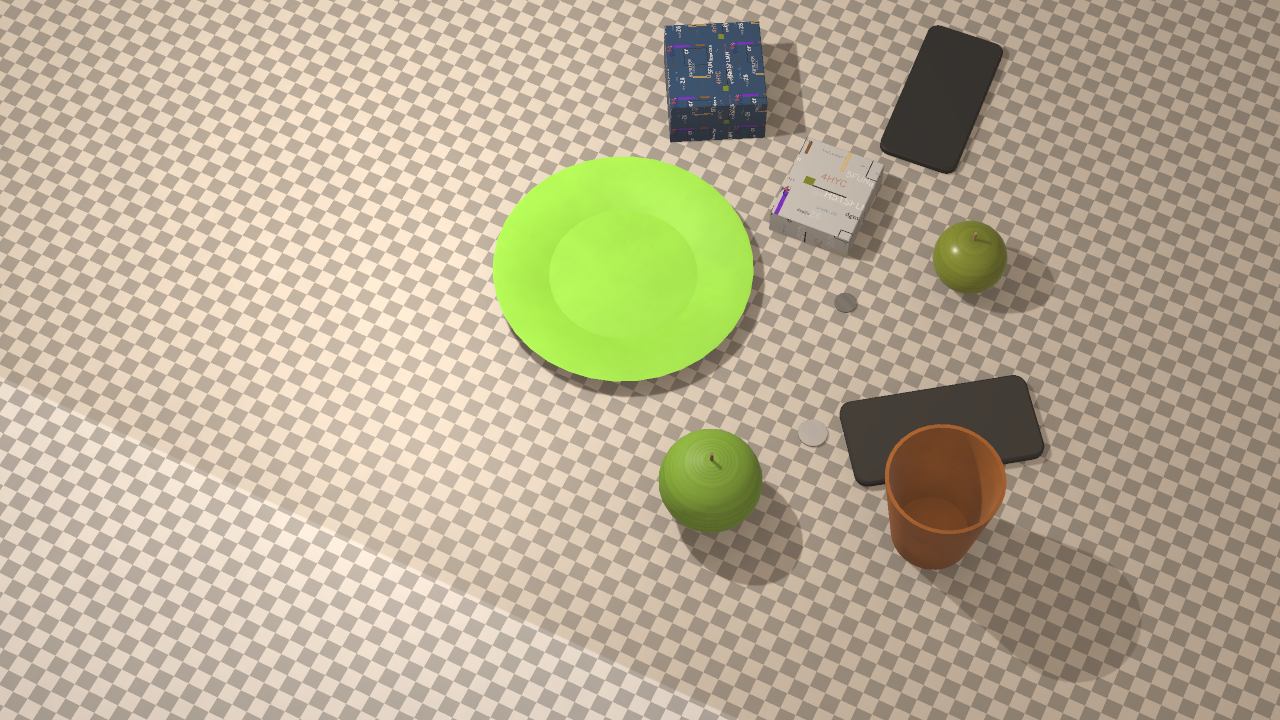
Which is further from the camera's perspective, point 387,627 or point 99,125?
point 99,125

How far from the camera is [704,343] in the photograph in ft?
6.215

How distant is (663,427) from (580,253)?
0.580 ft

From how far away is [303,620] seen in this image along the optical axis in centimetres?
179.6

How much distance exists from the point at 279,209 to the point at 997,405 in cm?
63.1

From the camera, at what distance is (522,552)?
5.981 feet

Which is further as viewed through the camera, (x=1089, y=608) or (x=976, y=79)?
(x=976, y=79)

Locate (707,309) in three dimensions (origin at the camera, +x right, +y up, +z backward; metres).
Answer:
(0.056, 0.042, -1.915)

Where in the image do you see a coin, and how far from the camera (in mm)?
(845, 302), 1927 mm

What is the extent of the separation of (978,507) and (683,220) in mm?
363

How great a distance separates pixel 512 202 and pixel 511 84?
123 millimetres

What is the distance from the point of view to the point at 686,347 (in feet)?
6.216

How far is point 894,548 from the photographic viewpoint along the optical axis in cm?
182.4

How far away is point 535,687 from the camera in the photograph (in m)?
1.770

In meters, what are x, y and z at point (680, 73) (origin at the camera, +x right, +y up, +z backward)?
(0.035, 0.246, -1.975)

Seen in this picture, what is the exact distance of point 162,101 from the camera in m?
2.027

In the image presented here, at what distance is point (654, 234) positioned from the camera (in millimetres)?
1957

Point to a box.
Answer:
(826, 197)
